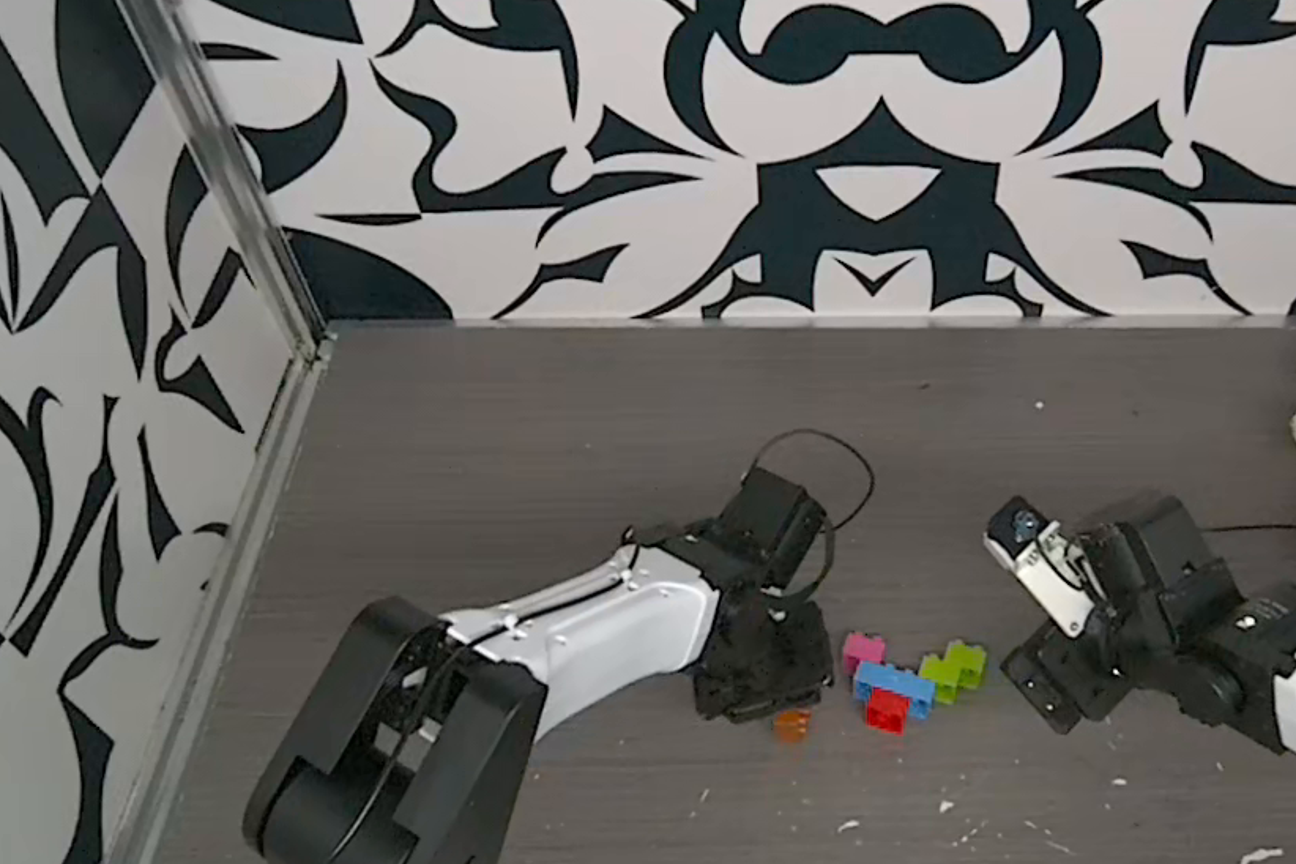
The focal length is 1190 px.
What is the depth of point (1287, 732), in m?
0.606
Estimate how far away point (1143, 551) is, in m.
0.672
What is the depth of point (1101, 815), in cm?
90.9
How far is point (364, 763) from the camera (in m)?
0.522
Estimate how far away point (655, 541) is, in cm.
69.3
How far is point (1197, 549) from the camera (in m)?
0.678
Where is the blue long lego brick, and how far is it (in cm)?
(921, 692), 93.8 cm
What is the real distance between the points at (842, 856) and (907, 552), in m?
0.248
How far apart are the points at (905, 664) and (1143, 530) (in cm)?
33.5
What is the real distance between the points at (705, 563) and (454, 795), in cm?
23.4
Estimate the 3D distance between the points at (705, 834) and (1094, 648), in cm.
33.9
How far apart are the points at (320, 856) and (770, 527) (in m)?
0.348
